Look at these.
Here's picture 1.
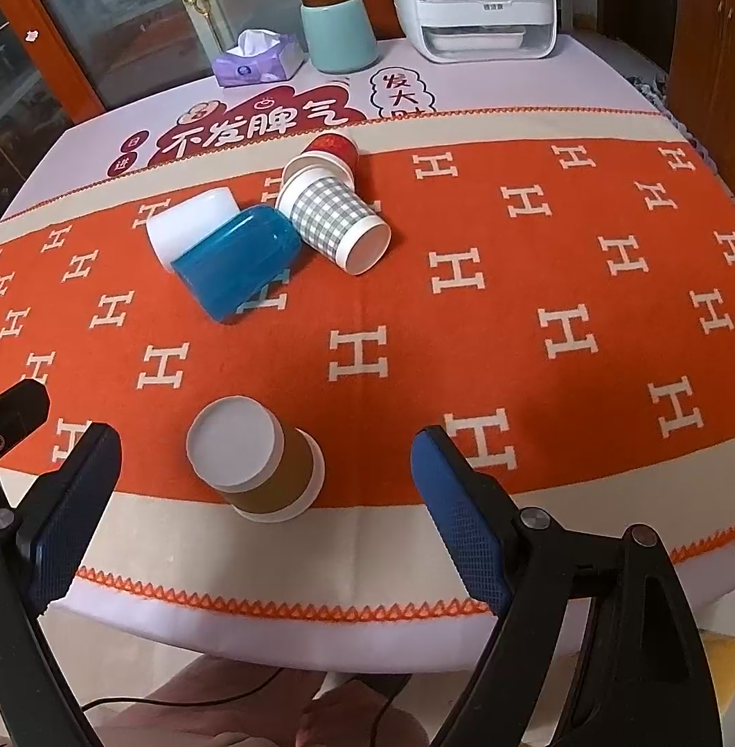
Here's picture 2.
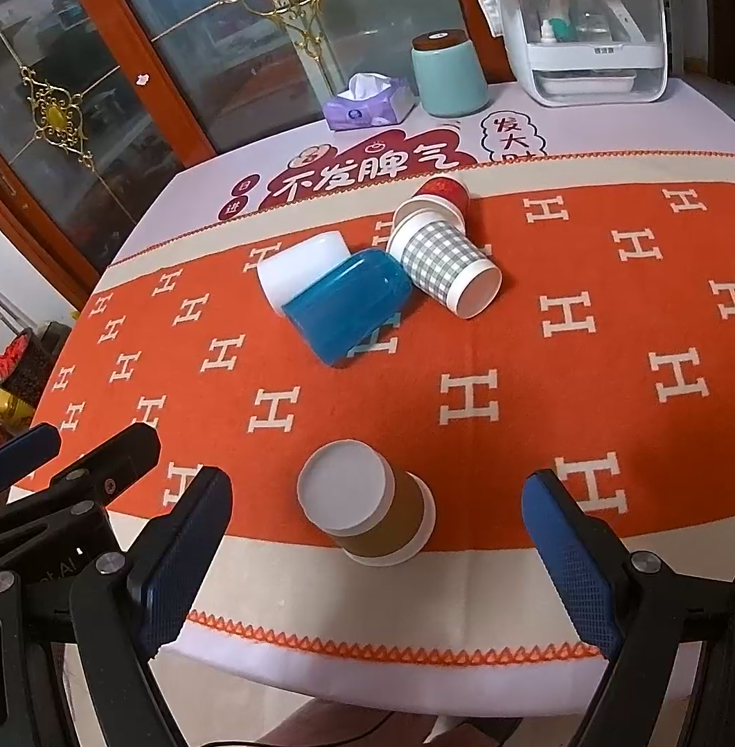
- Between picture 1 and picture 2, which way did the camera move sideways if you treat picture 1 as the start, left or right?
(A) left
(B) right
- A
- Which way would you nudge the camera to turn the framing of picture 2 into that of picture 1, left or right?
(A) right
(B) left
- A
